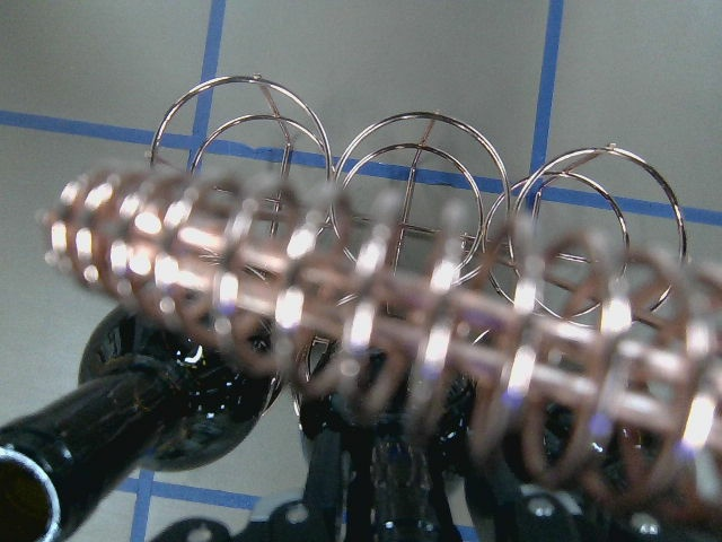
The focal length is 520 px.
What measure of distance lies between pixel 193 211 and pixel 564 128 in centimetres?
30.6

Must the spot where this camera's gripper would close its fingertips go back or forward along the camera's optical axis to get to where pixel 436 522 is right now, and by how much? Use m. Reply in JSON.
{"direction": "back", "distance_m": 0.047}

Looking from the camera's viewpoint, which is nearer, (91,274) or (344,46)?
(91,274)

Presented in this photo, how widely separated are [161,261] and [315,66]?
0.901 feet

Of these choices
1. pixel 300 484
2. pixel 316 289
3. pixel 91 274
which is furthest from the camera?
pixel 300 484

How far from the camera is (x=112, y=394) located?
142 millimetres

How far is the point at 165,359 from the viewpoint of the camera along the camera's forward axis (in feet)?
0.599

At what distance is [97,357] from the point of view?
18.8 centimetres

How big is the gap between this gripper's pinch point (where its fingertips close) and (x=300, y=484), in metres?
0.223

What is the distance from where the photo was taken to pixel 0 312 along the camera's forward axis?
0.359 m

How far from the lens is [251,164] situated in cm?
36.1

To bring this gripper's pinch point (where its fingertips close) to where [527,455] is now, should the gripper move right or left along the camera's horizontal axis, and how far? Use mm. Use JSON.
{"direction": "right", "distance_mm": 50}

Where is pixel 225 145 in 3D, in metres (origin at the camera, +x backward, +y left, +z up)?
(-0.362, 0.099, 0.085)

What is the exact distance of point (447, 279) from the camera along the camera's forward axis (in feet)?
0.452

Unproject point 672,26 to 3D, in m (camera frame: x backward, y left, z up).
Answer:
(-0.364, -0.214, 0.169)

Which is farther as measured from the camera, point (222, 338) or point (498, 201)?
point (498, 201)

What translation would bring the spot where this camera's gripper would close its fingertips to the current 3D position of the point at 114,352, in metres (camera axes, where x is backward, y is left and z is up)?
(-0.028, 0.102, 0.029)

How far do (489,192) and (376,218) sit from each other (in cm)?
8.0

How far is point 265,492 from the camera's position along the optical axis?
1.166 feet

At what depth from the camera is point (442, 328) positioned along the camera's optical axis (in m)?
0.115

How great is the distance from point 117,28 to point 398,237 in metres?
0.245

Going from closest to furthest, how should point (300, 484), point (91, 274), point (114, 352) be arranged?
1. point (91, 274)
2. point (114, 352)
3. point (300, 484)

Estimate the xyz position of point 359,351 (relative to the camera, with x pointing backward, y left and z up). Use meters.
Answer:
(-0.193, 0.003, -0.031)

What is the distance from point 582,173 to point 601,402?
0.285 m

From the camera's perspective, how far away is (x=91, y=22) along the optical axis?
364 mm

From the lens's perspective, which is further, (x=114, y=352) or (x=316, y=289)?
(x=114, y=352)
